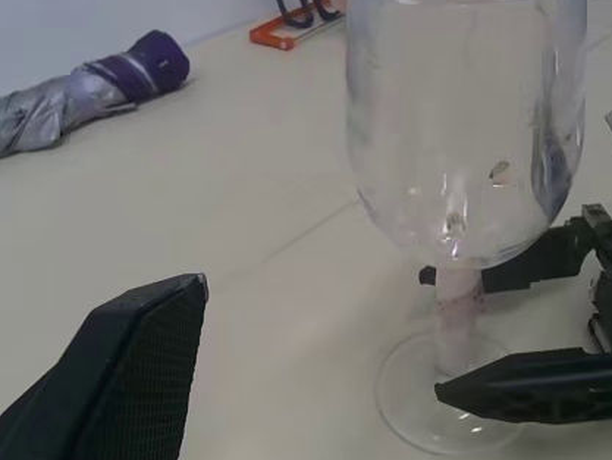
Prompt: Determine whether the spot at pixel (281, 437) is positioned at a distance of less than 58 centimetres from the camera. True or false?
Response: True

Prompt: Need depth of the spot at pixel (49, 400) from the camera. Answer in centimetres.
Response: 6.5 centimetres

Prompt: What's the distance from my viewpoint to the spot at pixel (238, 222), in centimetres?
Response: 37.8 centimetres

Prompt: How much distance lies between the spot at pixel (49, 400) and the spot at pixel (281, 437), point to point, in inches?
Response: 7.6 inches

